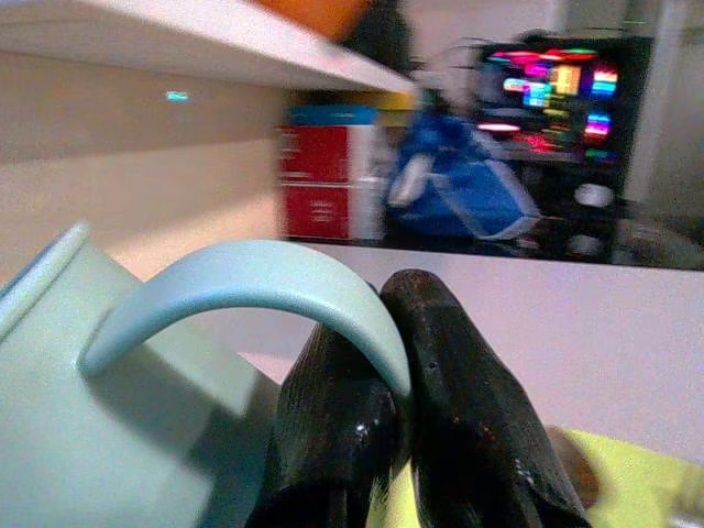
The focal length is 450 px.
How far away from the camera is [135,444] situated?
68 mm

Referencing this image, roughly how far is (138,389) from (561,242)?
1.027 metres

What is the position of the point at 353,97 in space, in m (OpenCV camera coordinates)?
(0.003, -0.348, 0.948)

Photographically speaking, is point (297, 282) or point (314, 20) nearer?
point (297, 282)

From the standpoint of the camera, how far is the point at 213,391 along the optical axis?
0.276 feet

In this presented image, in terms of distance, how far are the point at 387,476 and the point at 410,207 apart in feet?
2.722

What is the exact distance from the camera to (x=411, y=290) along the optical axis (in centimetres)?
7.9

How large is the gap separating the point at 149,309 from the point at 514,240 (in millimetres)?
865

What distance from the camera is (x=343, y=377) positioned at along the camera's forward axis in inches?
2.37

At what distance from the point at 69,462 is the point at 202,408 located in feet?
0.072

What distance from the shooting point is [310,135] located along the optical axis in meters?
0.844

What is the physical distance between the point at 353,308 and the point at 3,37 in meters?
0.390

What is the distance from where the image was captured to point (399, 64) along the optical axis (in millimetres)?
1020

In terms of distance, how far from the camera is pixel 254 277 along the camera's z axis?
0.062 metres

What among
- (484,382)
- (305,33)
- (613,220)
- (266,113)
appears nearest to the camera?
(484,382)

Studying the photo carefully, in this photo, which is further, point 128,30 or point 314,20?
point 314,20

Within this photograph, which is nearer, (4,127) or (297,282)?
(297,282)

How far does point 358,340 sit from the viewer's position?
0.061m

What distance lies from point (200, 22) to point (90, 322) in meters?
0.301

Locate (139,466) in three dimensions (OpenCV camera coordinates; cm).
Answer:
(-3.3, 3.2, 6.8)

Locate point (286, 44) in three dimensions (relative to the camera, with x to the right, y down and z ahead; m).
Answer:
(-0.065, -0.212, 0.435)

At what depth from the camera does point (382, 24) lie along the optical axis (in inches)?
34.46

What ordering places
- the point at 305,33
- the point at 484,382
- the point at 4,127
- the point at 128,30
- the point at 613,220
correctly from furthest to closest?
the point at 613,220 → the point at 305,33 → the point at 4,127 → the point at 128,30 → the point at 484,382
